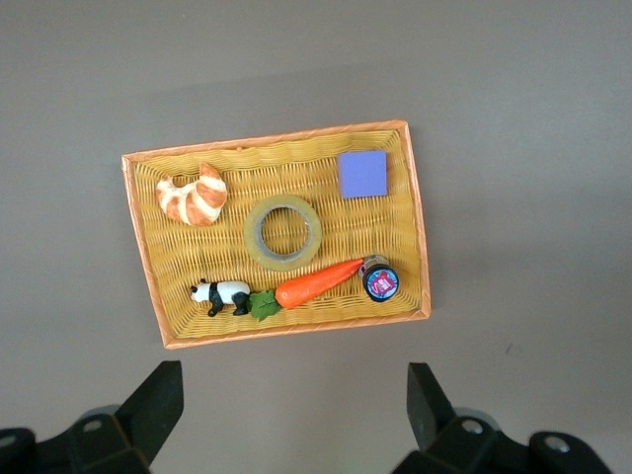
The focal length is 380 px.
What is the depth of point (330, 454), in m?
0.655
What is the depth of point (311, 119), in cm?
57.5
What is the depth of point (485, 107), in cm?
57.5
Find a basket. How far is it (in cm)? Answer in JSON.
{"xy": [288, 163], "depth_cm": 58.0}
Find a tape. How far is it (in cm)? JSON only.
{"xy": [279, 262], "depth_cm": 55.4}
